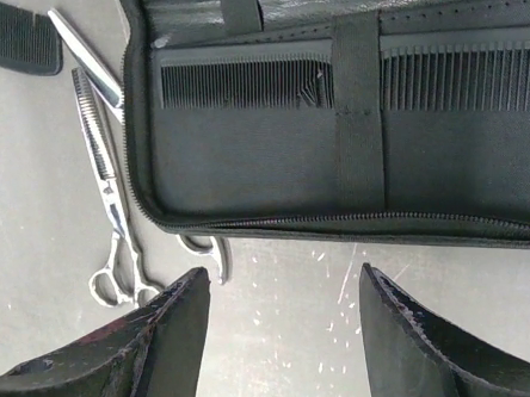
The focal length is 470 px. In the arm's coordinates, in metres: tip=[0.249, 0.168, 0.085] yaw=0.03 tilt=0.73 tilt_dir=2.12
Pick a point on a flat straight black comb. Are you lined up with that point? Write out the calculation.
Flat straight black comb: pixel (392, 73)
Going straight down, the gripper lands at: (336, 234)
Error right in the image ~ 0.018 m
Error up in the image ~ 0.064 m
Image right, in the arm's axes = (cos(yaw), sin(yaw)) = (cos(0.03), sin(0.03)) = (1.000, 0.030)
Image up, in the arm's axes = (-sin(yaw), cos(yaw)) = (-0.030, 1.000)
Move = error right * image right + error up * image up = 0.018 * (1.000, 0.030) + 0.064 * (-0.030, 1.000) = (0.016, 0.065) m
New position = tip + move = (0.249, 0.168) + (0.016, 0.065) = (0.265, 0.233) m
Distance to move = sqrt(0.016**2 + 0.065**2) = 0.067 m
Lined up (within 0.02 m)? 0.067 >= 0.02, so no
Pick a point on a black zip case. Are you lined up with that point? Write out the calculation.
Black zip case: pixel (392, 162)
Going straight down, the gripper lands at: (336, 234)
Error right in the image ~ 0.020 m
Error up in the image ~ 0.030 m
Image right, in the arm's axes = (cos(yaw), sin(yaw)) = (cos(0.03), sin(0.03)) = (1.000, 0.030)
Image up, in the arm's axes = (-sin(yaw), cos(yaw)) = (-0.030, 1.000)
Move = error right * image right + error up * image up = 0.020 * (1.000, 0.030) + 0.030 * (-0.030, 1.000) = (0.019, 0.031) m
New position = tip + move = (0.249, 0.168) + (0.019, 0.031) = (0.268, 0.199) m
Distance to move = sqrt(0.019**2 + 0.031**2) = 0.036 m
Lined up (within 0.02 m)? 0.036 >= 0.02, so no
